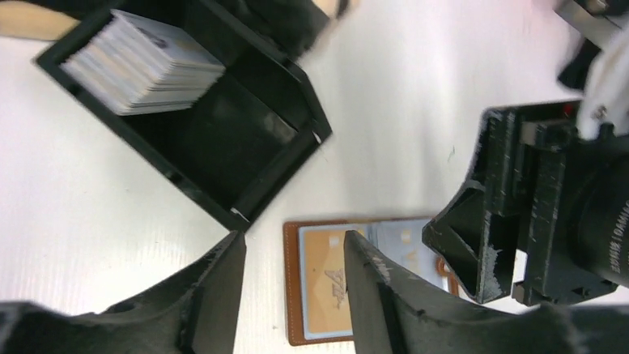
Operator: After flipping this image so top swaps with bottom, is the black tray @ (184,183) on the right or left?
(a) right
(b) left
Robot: b
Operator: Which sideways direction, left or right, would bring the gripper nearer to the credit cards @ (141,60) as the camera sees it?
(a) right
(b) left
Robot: b
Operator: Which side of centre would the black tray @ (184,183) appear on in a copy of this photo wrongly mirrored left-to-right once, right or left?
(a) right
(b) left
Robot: a
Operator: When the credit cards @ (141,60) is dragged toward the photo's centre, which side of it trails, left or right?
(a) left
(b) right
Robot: a
